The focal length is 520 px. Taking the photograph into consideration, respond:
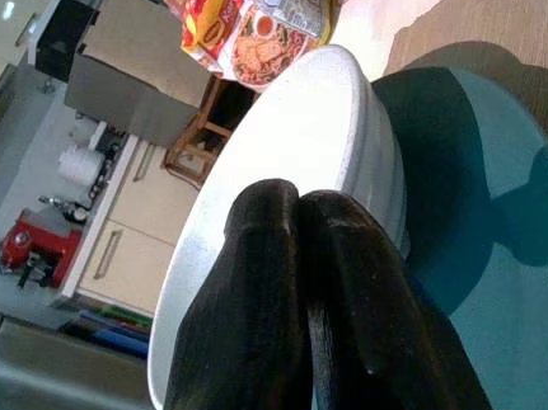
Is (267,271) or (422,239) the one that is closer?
(267,271)

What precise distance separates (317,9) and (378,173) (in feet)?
0.976

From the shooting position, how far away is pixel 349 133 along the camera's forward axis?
0.150 meters

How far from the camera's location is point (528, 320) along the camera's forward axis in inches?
4.77

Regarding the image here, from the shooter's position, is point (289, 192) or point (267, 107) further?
point (267, 107)

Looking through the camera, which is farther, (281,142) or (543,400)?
(281,142)

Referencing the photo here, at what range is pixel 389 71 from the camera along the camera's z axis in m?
0.301

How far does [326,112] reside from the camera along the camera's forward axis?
0.727 feet

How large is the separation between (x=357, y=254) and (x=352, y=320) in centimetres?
1.2

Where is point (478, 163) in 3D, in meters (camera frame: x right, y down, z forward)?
(0.061, -0.013, 0.155)

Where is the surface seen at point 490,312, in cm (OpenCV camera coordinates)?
(5.6, 2.8, 13.7)

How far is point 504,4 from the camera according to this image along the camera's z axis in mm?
220

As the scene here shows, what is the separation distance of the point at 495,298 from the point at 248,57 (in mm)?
338

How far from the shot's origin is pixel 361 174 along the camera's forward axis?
0.149 metres

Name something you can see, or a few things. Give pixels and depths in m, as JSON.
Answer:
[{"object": "bowl", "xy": [298, 150], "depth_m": 0.245}]

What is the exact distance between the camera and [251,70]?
437 mm

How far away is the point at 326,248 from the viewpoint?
0.077 meters

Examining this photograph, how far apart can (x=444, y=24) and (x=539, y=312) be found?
0.189 meters
